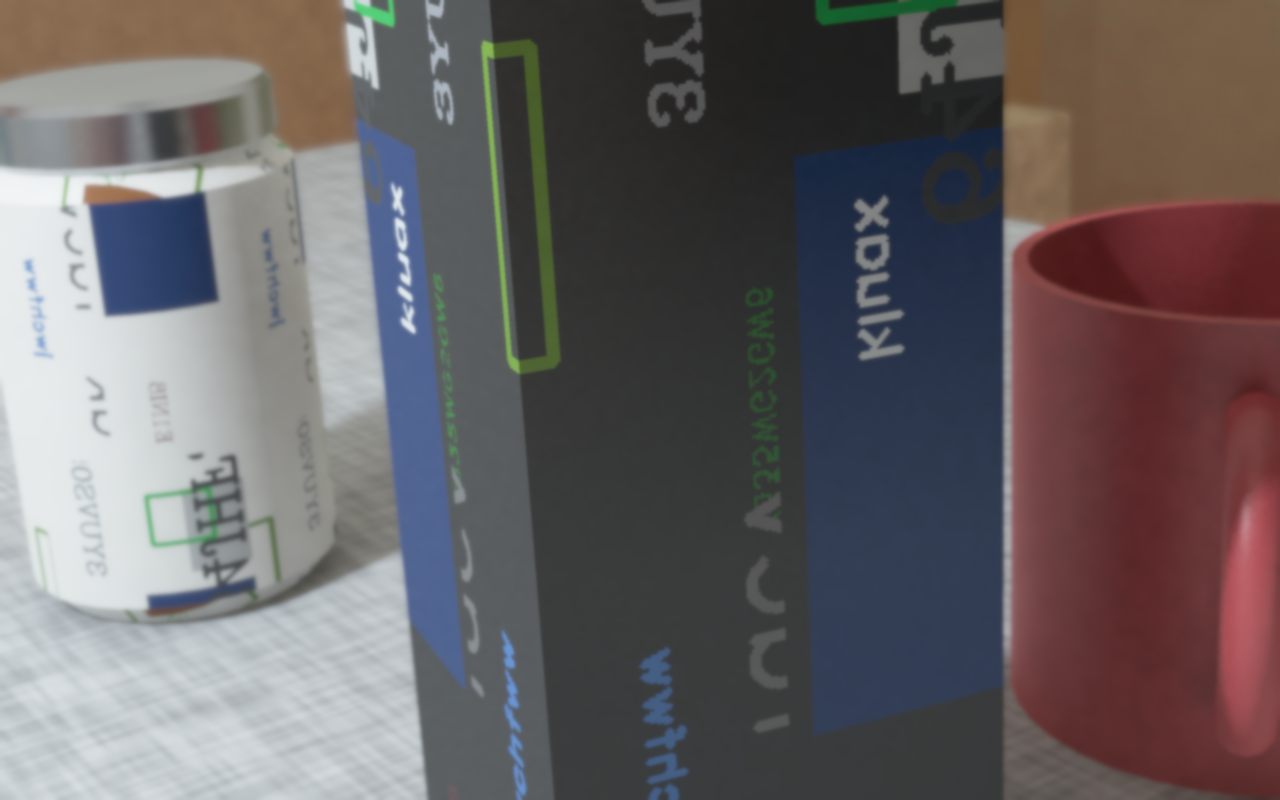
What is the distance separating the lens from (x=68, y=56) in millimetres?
2197

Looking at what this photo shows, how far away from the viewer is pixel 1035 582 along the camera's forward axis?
0.376 metres

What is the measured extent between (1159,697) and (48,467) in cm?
24.6

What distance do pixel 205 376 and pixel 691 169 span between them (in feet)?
0.693

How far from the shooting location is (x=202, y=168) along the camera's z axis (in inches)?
16.83

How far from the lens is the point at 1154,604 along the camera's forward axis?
35.1 centimetres

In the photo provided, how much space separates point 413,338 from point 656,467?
5.3 centimetres

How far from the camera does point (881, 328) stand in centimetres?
26.9

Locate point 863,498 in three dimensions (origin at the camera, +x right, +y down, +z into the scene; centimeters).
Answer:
(3.1, 1.4, 27.6)

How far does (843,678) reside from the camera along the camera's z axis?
28.3 centimetres

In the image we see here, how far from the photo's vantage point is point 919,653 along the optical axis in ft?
0.942

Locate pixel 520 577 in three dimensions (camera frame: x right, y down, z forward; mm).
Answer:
(-16, 24, 266)

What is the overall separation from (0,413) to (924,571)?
1.333ft

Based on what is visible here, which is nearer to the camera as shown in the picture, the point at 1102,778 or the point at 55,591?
the point at 1102,778

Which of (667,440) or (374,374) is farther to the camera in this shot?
(374,374)

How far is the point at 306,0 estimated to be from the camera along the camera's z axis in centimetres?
234.6

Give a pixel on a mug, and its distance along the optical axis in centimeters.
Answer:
(1150, 490), 34.5 centimeters

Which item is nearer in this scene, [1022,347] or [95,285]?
[1022,347]
